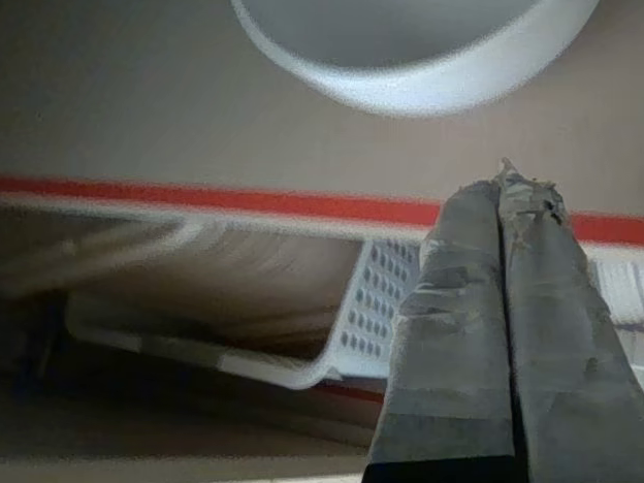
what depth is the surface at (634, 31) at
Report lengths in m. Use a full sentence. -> From where the picture was taken, the surface at (634, 31) is about 0.206 m away.
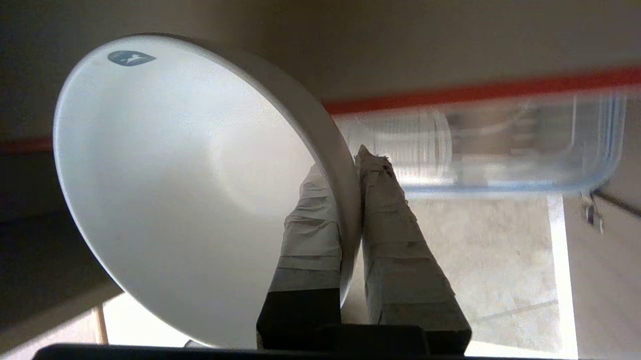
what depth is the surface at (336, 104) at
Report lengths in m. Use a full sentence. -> From where the picture was taken, the surface at (336, 104) is about 0.168 m away.
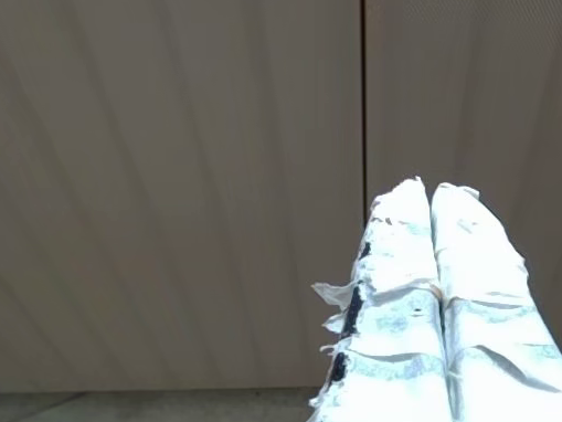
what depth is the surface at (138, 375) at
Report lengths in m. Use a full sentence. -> From where the picture was taken, the surface at (138, 375) is about 0.731 m away.
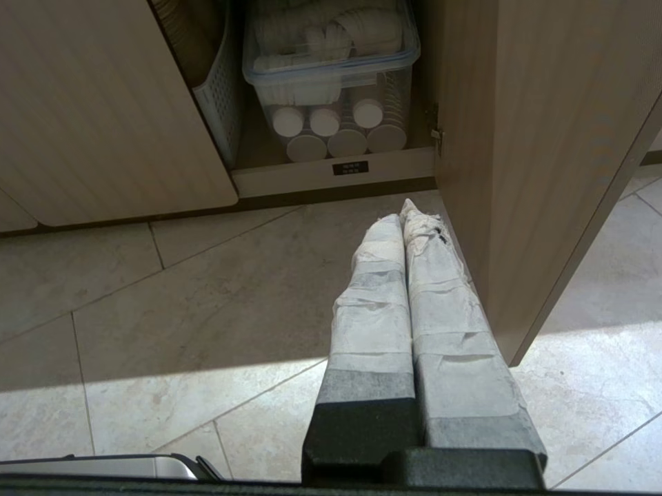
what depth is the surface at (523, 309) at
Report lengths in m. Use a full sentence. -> From where the picture was taken, the surface at (523, 309) is about 0.551 m away.
